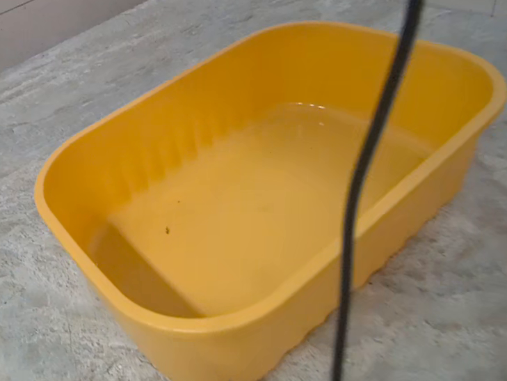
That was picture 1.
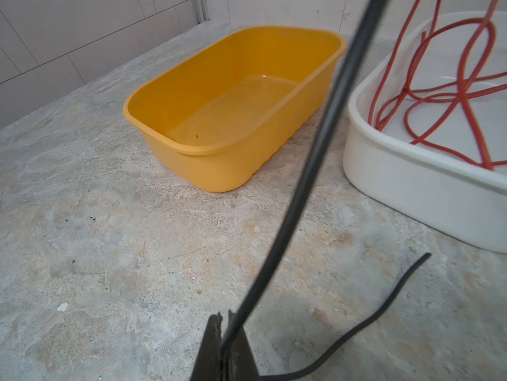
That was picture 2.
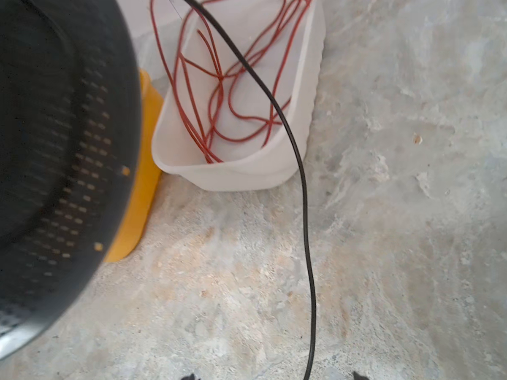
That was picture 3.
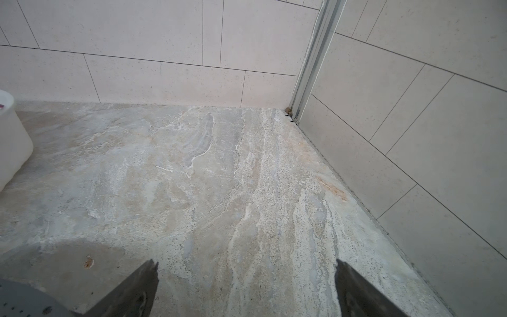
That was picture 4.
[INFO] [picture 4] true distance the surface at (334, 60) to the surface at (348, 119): 0.13 metres
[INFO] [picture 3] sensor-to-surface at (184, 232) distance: 0.33 metres
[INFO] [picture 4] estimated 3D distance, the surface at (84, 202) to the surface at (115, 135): 0.13 metres
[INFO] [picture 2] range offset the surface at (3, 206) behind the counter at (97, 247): 0.04 metres
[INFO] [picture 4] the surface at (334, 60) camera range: 0.38 metres
